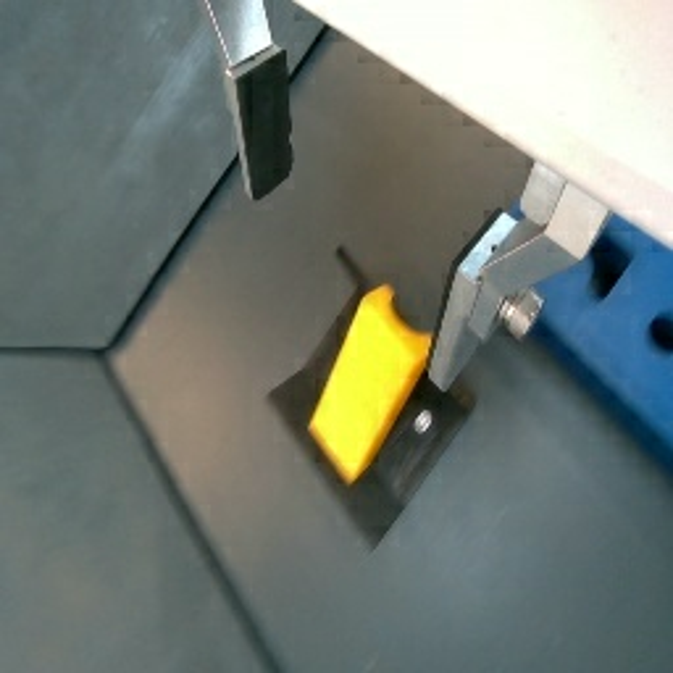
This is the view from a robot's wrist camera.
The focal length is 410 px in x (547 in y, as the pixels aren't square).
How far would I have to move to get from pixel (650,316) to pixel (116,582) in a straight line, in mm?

~406 millimeters

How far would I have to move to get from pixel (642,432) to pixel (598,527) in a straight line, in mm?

~60 millimeters

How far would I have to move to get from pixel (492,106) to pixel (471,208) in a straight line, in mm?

~277 millimeters

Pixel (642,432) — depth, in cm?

Approximately 25.8 centimeters.

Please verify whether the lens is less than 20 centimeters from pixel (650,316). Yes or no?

No.

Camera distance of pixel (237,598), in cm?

35.1 centimeters.

